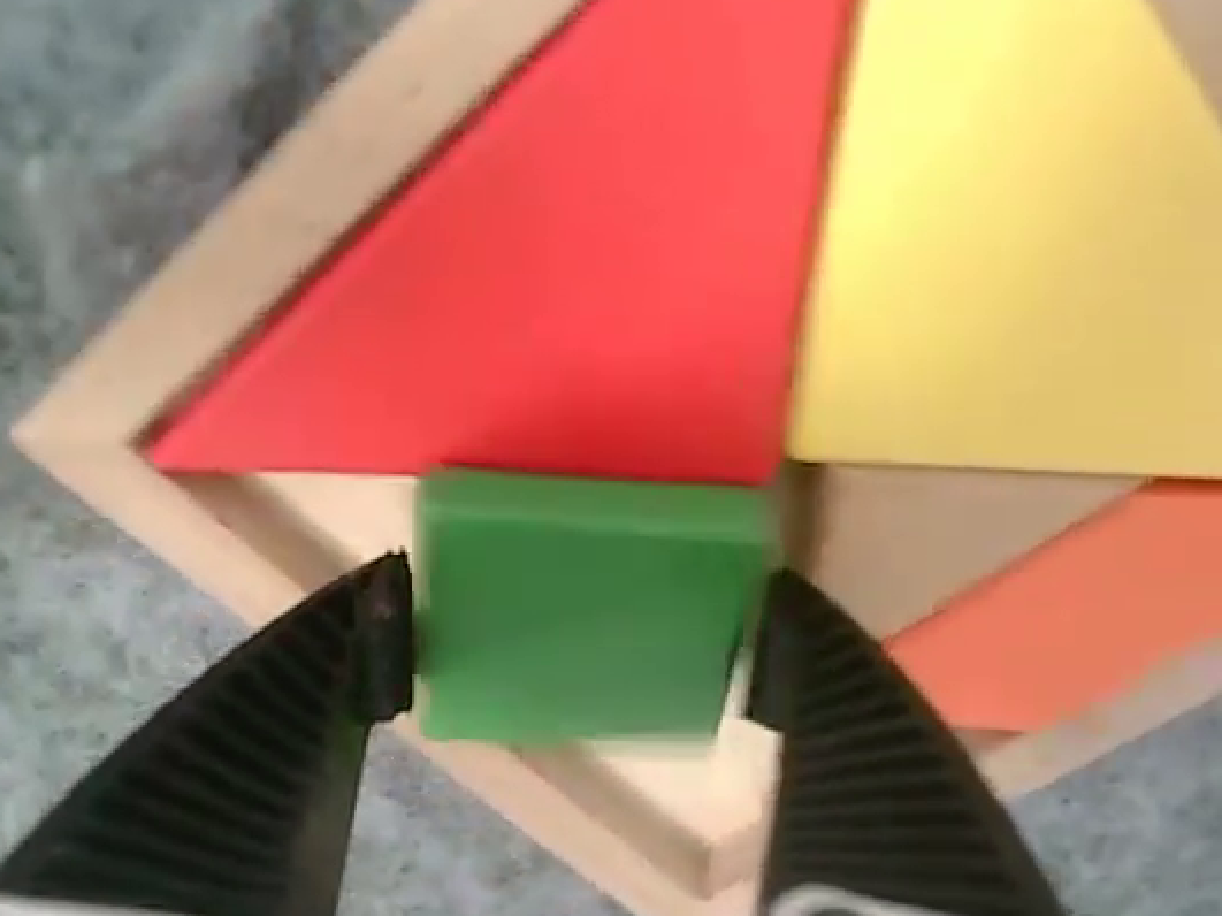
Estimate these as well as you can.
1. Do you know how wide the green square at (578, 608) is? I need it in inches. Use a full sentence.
Measured across, the green square at (578, 608) comes to 1.5 inches.
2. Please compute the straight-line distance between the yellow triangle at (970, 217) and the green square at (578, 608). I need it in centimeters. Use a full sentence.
From the yellow triangle at (970, 217) to the green square at (578, 608) it is 5.7 centimeters.
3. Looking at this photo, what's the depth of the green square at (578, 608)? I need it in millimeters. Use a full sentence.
The distance between the lens and the green square at (578, 608) is 118 millimeters.
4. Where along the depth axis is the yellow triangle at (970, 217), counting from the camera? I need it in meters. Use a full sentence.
From the lens, the yellow triangle at (970, 217) is about 0.103 meters away.
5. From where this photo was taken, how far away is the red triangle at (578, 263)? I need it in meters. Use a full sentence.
Along the camera's viewing axis, the red triangle at (578, 263) is 0.107 meters out.
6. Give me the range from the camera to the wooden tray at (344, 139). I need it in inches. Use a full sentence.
From the viewpoint of this photo, the wooden tray at (344, 139) is 4.1 inches away.
